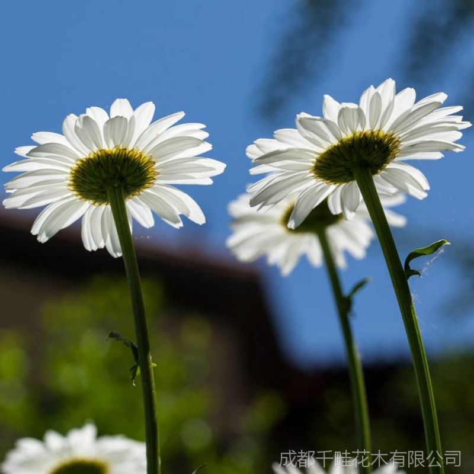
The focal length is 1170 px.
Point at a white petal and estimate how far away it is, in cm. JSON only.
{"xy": [37, 179], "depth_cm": 36.4}
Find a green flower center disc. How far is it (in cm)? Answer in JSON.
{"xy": [111, 174], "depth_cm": 37.2}
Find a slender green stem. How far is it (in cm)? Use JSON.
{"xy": [351, 355], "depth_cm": 38.4}
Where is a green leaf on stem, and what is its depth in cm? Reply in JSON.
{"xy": [134, 352], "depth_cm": 32.5}
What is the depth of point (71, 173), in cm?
37.4
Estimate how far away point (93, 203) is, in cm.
38.1
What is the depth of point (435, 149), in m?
0.352
